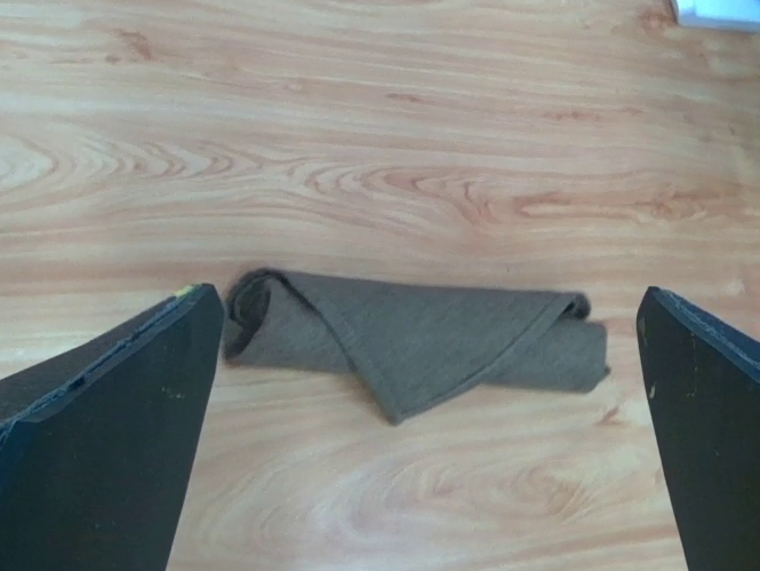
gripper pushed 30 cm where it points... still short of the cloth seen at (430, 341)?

No.

